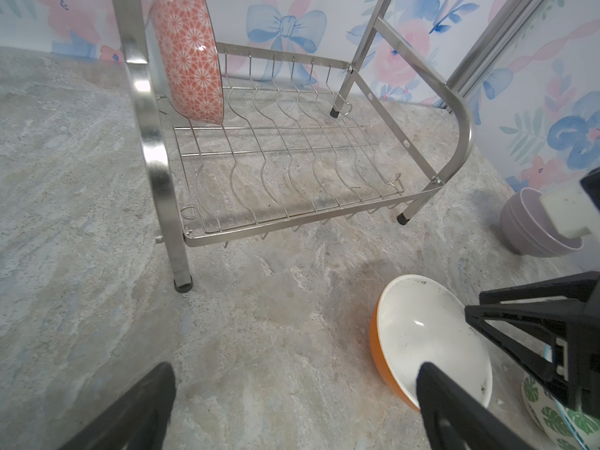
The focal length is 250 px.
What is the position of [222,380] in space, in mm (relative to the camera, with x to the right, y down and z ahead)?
(-64, 120, 206)

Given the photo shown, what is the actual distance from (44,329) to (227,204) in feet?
0.595

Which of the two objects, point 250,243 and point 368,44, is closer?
point 250,243

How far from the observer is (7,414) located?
159 millimetres

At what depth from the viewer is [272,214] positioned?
0.312 metres

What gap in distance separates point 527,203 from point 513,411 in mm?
325

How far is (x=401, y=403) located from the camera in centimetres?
24.3

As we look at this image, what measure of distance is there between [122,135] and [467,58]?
749 millimetres

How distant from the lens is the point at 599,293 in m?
0.165

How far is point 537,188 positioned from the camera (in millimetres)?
572

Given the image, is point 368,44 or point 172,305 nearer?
point 172,305

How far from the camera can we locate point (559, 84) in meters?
0.528

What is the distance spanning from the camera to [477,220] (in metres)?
0.450

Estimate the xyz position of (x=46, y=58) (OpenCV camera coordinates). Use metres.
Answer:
(-0.325, -0.199, 0.327)

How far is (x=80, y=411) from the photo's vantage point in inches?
6.72

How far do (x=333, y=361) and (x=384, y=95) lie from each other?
1.966 feet

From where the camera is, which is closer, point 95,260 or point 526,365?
point 526,365

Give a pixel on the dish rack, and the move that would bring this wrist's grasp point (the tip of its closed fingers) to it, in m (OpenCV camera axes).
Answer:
(155,156), offset (-0.076, -0.087, 0.042)
